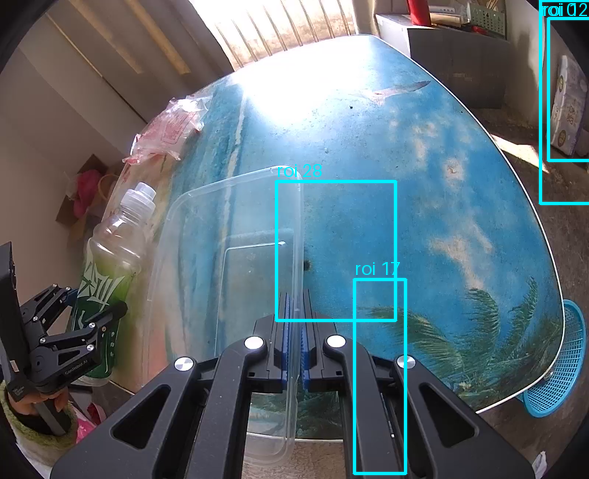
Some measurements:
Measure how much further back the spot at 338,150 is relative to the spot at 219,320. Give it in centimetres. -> 2.6 centimetres
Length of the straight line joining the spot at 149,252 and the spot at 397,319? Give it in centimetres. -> 24.7 centimetres
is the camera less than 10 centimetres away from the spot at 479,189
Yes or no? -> no
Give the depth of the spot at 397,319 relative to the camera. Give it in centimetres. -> 11.8 centimetres
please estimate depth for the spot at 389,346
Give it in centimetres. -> 11.3 centimetres
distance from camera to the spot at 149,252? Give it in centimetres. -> 21.9 centimetres
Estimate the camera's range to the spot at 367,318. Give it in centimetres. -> 12.4 centimetres
